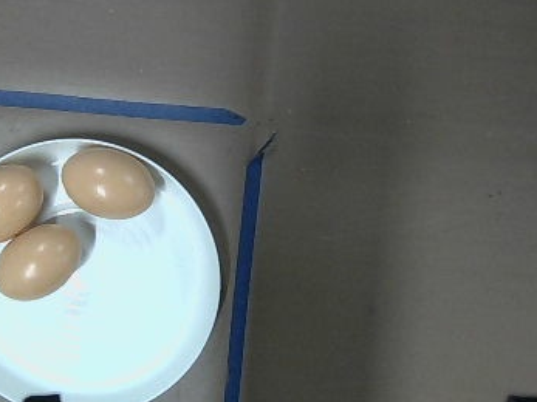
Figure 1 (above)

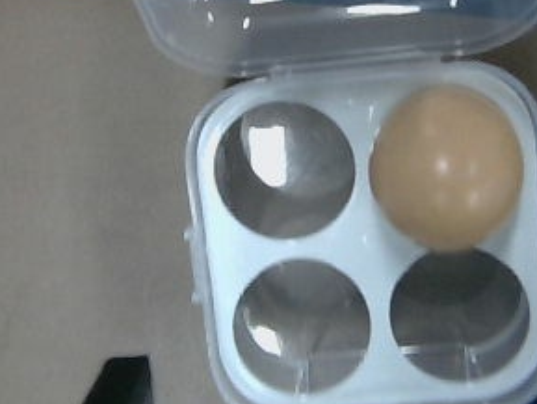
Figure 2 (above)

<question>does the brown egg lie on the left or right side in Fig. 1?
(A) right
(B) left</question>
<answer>(B)</answer>
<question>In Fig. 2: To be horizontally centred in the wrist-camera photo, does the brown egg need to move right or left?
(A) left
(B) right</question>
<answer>(A)</answer>
